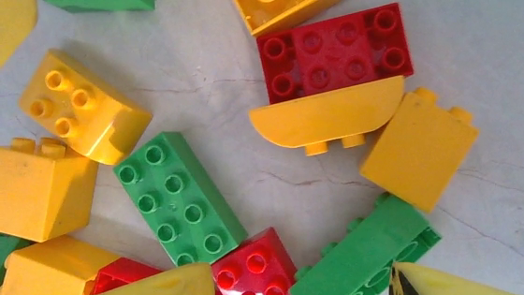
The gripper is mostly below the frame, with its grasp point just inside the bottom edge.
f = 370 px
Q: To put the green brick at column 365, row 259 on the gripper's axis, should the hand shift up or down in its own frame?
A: down
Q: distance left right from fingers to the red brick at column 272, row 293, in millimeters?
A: 12 mm left
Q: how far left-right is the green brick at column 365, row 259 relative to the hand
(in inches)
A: 1.0 in right
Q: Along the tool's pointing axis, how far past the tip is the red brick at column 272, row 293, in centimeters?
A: 5.0 cm
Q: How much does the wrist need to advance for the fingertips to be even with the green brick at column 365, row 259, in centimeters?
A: 4.3 cm
